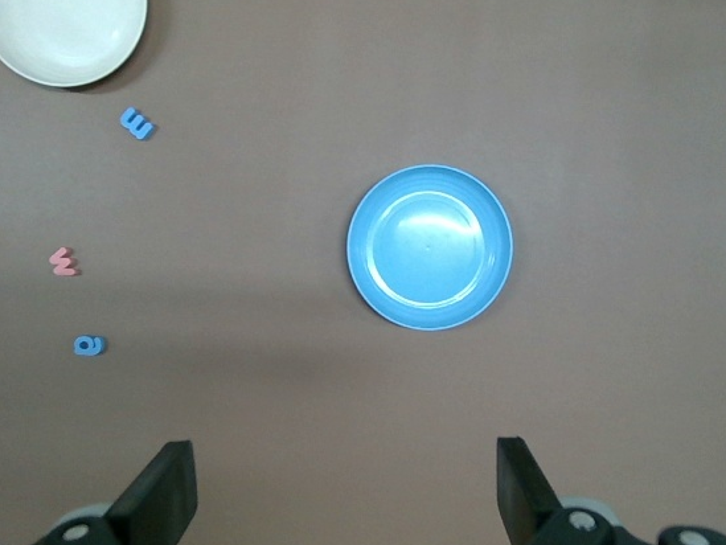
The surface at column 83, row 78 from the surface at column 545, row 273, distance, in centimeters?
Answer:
60.5 cm
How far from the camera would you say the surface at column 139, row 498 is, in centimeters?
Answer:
12.0 cm
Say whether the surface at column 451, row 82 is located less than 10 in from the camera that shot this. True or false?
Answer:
False
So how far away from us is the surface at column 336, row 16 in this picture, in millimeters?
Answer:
613 mm
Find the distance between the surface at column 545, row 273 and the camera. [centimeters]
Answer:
62.8 cm
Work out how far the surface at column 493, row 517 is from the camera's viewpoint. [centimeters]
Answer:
65.2 cm
